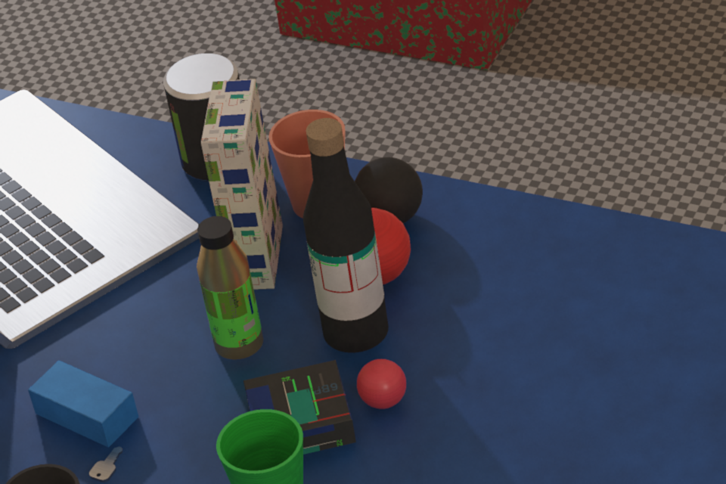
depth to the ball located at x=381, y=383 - 5.6 feet.
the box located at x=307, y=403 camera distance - 5.6 feet.
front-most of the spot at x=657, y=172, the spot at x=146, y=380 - The spot at x=146, y=380.
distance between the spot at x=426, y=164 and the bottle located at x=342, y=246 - 4.5 feet.
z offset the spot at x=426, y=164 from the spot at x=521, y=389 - 4.4 feet.
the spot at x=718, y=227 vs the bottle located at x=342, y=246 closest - The bottle located at x=342, y=246.
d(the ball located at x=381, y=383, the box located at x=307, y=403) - 0.2 feet.
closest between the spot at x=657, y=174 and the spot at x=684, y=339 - The spot at x=684, y=339.
